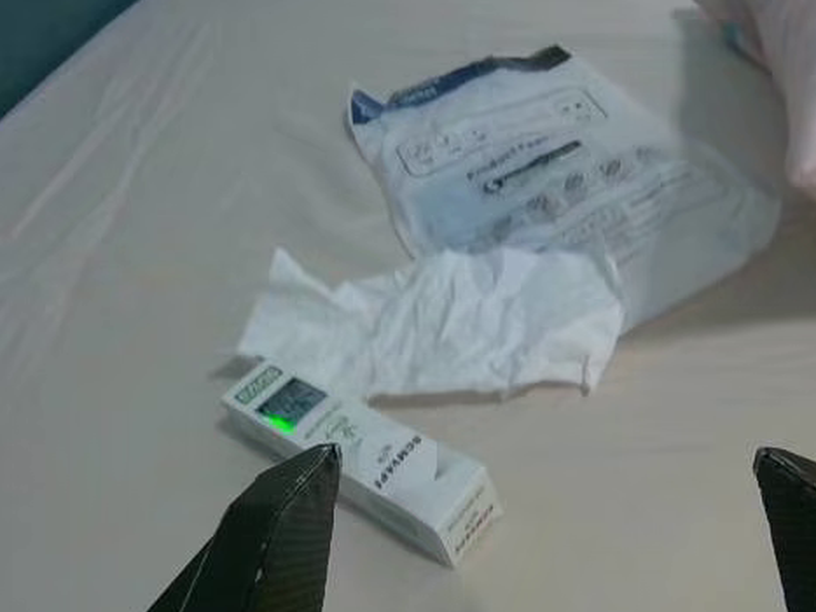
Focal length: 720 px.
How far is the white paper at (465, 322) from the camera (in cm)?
37.4
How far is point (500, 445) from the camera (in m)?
0.312
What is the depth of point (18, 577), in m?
0.297
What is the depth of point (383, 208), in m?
0.456
